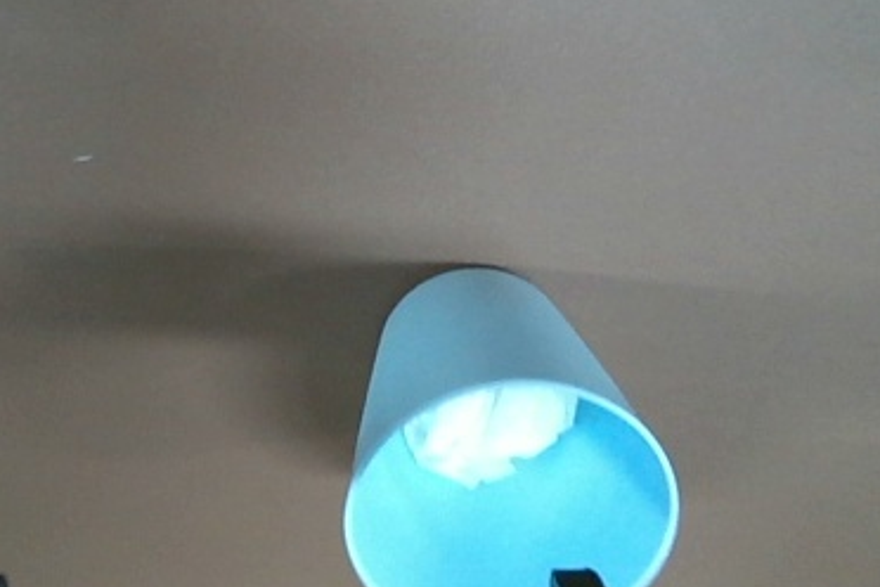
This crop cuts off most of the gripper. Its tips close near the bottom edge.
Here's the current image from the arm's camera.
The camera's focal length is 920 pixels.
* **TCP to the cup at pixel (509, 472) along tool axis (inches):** 4
